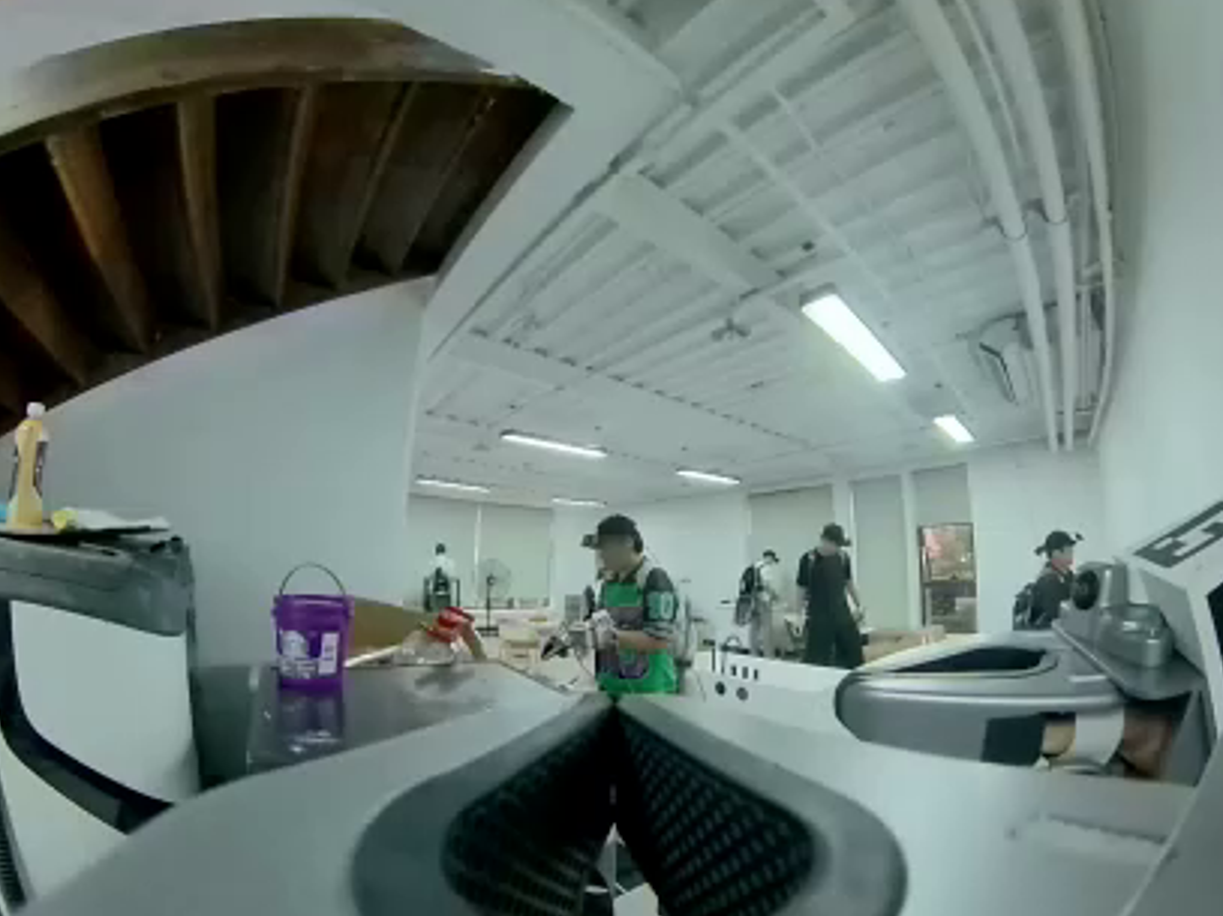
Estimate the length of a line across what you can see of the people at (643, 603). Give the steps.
Physical size ≈ 35.3 cm
Edges: (599, 603), (677, 603)
Size in the image = 677 - 599 = 78 px
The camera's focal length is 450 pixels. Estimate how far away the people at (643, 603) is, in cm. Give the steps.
Distance = focal length * physical size / size in the image = 450 * 35.3 / 78 = 203.7 cm
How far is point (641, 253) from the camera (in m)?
2.122
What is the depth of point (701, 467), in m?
5.409
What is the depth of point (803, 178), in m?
1.541
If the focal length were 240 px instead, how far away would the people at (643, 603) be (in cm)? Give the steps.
Distance = focal length * physical size / size in the image = 240 * 35.3 / 78 = 108.6 cm
